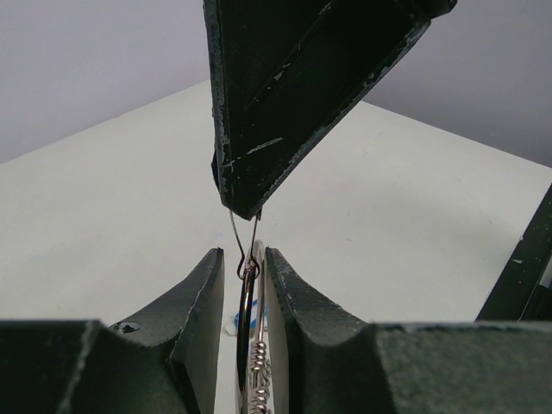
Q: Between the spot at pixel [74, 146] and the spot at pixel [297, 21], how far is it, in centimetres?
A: 66.7
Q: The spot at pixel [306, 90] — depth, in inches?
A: 4.5
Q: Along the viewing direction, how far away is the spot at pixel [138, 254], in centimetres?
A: 47.4
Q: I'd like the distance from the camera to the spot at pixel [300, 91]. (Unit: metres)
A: 0.115
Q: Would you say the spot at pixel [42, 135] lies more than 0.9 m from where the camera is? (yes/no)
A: no
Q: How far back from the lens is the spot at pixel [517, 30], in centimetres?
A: 64.5
